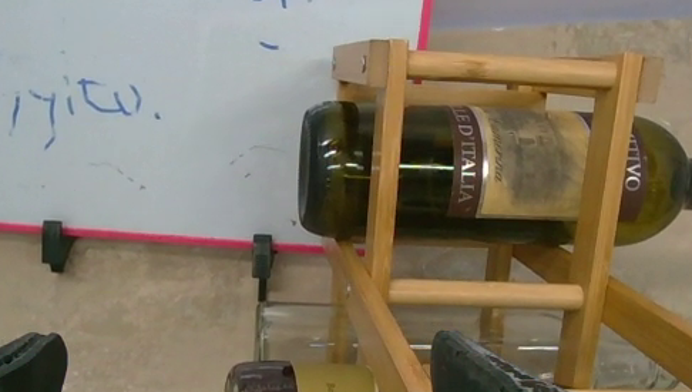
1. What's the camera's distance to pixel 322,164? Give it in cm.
Seen from the camera, pixel 322,164 lies at a depth of 31 centimetres.
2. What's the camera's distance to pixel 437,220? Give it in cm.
Seen from the camera, pixel 437,220 lies at a depth of 32 centimetres.
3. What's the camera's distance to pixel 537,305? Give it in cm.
Seen from the camera, pixel 537,305 lies at a depth of 30 centimetres.
